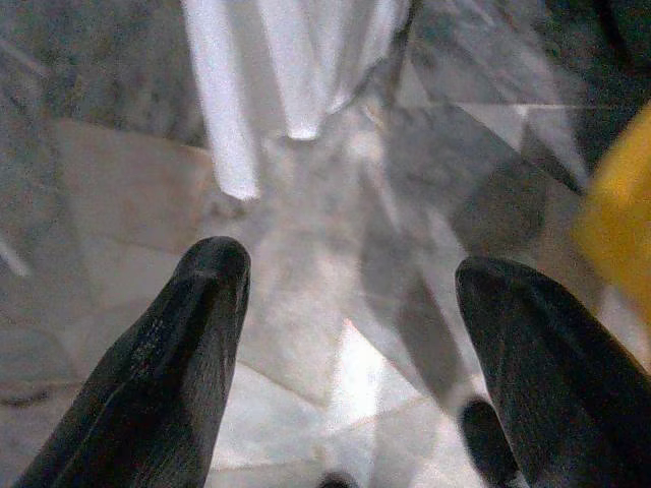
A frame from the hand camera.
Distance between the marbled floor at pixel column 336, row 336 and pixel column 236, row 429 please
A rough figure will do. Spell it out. eight inches
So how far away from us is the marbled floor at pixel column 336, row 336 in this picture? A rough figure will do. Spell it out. twenty-six inches
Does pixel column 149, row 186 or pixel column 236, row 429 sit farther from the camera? pixel column 149, row 186
